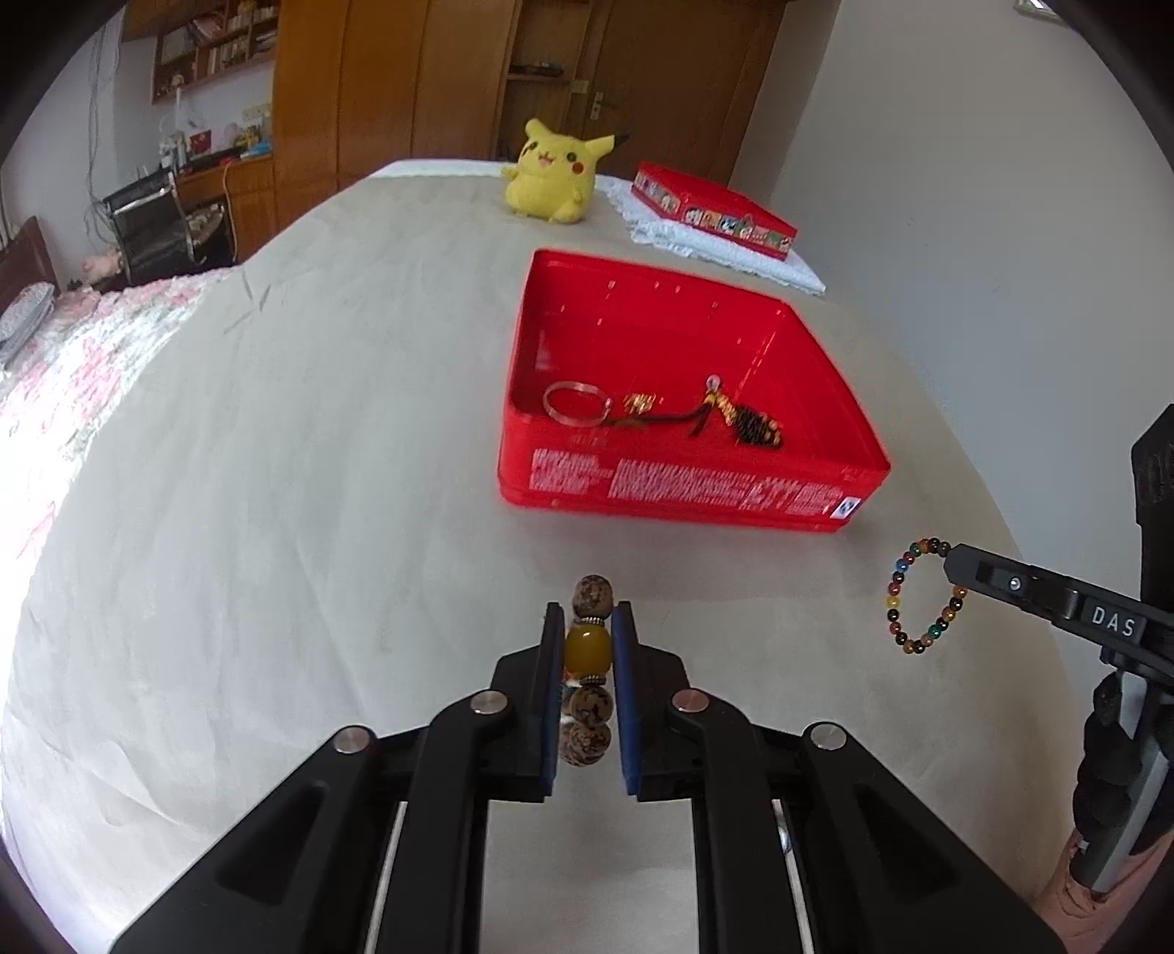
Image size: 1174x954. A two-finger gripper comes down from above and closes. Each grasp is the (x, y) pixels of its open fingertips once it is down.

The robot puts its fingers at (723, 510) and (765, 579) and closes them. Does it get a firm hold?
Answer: No

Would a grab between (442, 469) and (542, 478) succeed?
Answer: No

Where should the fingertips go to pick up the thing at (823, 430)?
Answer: [[480, 346], [553, 354]]

